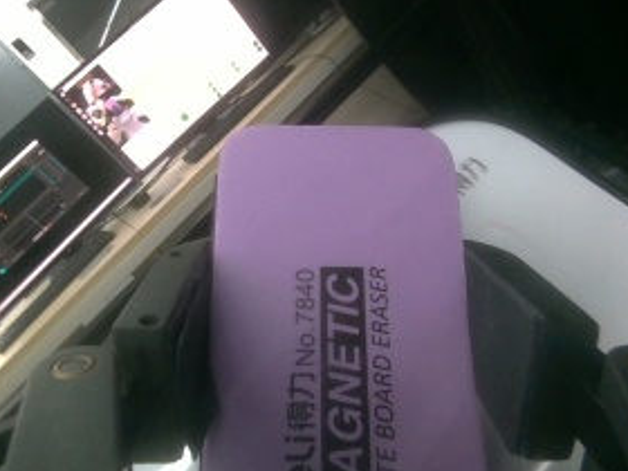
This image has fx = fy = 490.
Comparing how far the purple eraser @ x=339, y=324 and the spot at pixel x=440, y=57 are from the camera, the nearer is the purple eraser @ x=339, y=324.
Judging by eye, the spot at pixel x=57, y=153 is 57 inches from the camera.
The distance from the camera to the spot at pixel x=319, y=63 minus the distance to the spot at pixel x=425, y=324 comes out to 46 inches.
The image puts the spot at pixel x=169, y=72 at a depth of 58 inches.
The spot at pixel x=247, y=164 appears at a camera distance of 4 inches.
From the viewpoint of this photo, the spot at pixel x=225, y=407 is 3 inches away.
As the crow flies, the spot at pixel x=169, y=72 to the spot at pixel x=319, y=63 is 20 inches.
